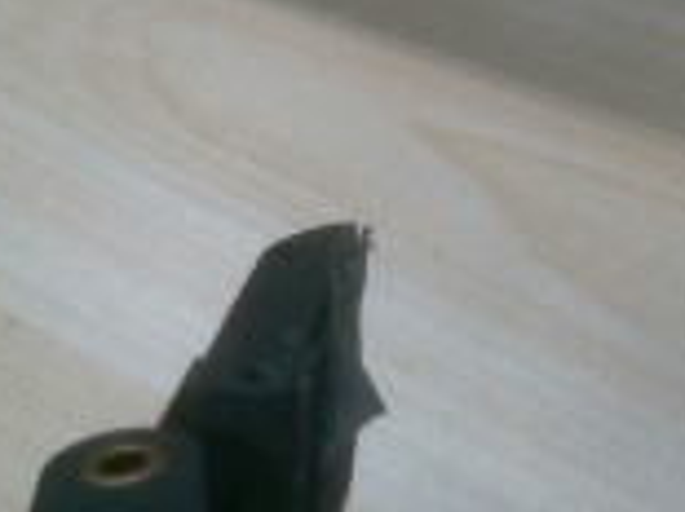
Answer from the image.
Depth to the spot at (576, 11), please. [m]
Depth: 0.197 m.
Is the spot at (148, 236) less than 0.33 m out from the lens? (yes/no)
yes
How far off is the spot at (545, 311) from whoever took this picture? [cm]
The spot at (545, 311) sits about 16.3 cm away.
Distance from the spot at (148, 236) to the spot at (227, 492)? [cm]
Around 11.8 cm.
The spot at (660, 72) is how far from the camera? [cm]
I'd estimate 18.5 cm.
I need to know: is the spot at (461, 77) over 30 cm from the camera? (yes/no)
no
